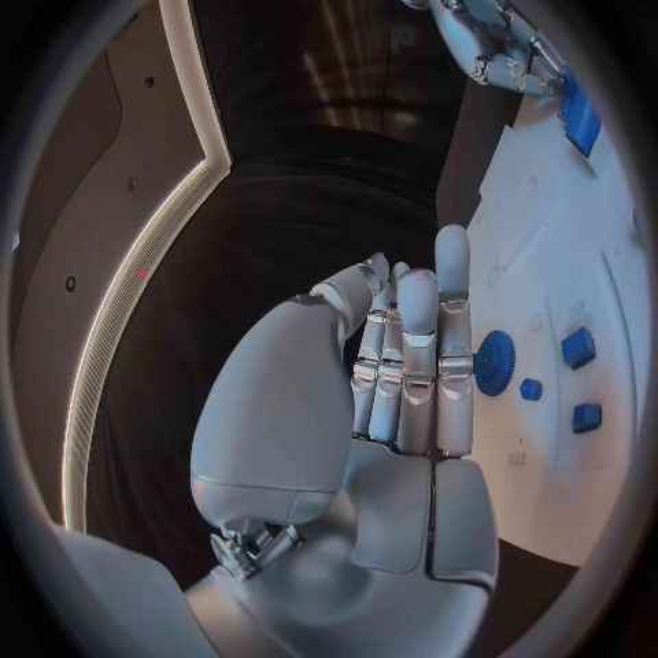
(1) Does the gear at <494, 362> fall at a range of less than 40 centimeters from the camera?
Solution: Yep
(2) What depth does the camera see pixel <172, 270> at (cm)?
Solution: 105.0 centimeters
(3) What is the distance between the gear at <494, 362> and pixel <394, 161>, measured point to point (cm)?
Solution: 120.9 centimeters
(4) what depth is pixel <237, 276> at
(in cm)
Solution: 88.6 centimeters
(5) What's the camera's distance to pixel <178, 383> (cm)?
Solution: 70.6 centimeters
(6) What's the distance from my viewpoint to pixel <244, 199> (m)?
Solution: 1.149 meters
